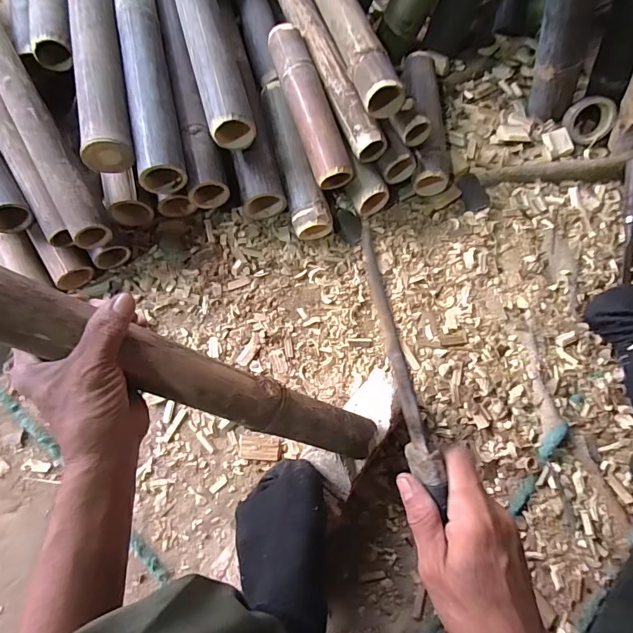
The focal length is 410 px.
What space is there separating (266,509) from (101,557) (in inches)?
8.45

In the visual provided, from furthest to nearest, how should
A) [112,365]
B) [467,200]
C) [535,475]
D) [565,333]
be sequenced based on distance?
[467,200] → [565,333] → [535,475] → [112,365]

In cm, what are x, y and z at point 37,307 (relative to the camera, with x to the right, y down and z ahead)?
(-20.8, -0.6, 30.8)

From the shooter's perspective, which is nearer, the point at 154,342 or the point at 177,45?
the point at 154,342

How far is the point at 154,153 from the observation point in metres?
0.535

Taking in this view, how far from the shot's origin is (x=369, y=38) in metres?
0.574

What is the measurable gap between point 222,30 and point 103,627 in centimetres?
70.4

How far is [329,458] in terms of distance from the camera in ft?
1.730

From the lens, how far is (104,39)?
0.594 m

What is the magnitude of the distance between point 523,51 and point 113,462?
0.924 metres

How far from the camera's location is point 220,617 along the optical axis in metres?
0.223

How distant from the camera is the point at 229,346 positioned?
614 millimetres

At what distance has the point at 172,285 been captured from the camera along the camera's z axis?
640 mm

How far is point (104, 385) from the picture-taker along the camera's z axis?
312mm

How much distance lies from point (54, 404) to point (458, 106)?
2.514 ft

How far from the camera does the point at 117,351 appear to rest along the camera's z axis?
32.7cm

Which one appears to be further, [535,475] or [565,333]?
[565,333]

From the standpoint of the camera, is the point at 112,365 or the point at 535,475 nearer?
the point at 112,365

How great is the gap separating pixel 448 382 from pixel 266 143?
0.455 metres

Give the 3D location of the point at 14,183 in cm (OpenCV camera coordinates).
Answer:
(-43.4, -19.1, 59.4)

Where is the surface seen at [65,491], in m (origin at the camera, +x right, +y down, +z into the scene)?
(-0.183, 0.128, 0.301)

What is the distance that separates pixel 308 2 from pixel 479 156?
377 millimetres

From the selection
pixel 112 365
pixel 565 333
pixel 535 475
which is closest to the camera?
pixel 112 365
